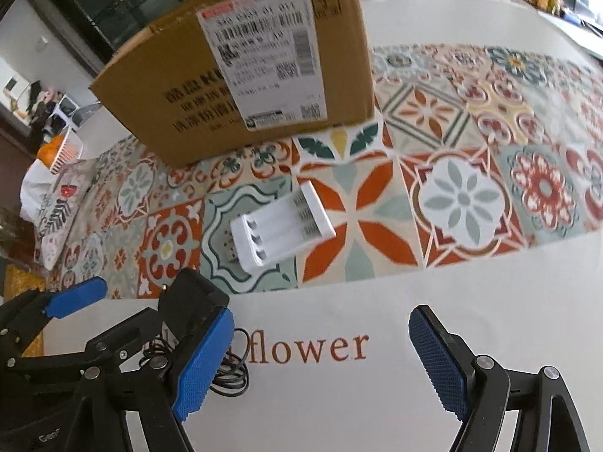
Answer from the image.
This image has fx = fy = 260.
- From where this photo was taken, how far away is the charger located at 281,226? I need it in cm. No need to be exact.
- 20 centimetres.
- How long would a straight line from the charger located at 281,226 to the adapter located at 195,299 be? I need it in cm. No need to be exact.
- 9 centimetres.
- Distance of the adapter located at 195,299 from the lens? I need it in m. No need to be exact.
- 0.17 metres.
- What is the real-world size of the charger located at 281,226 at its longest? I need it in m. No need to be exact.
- 0.07 metres.
